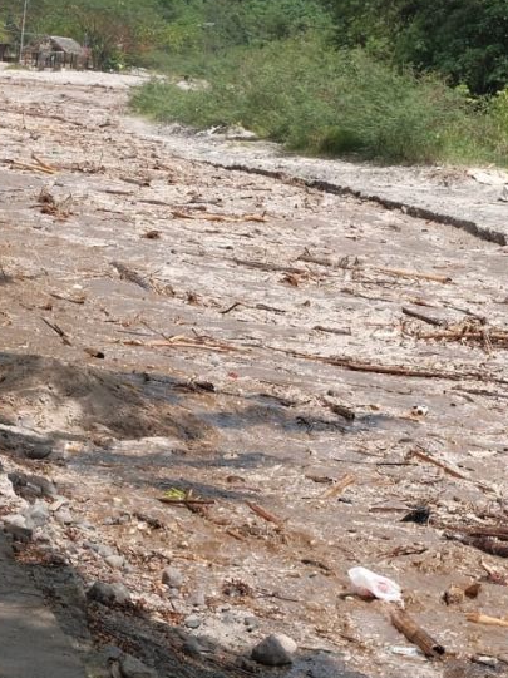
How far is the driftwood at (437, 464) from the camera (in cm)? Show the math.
Edge pixels: (410, 450), (470, 479)
Actual size ≈ 36.0 cm
Apparent size = sqrt((470 - 410)^2 + (479 - 450)^2) = 67 px
Focal length ≈ 1700 px
Depth = focal length * actual size / apparent size = 1700 * 36.0 / 67 = 913.4 cm
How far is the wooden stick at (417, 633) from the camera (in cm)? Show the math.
Edge pixels: (390, 608), (443, 657)
Actual size ≈ 27.4 cm
Apparent size = sqrt((443 - 390)^2 + (657 - 608)^2) = 72 px
Depth = focal length * actual size / apparent size = 1700 * 27.4 / 72 = 646.9 cm
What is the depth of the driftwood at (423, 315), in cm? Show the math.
Edge pixels: (401, 308), (446, 324)
Actual size ≈ 40.0 cm
Apparent size = sqrt((446 - 401)^2 + (324 - 308)^2) = 48 px
Depth = focal length * actual size / apparent size = 1700 * 40.0 / 48 = 1416.7 cm
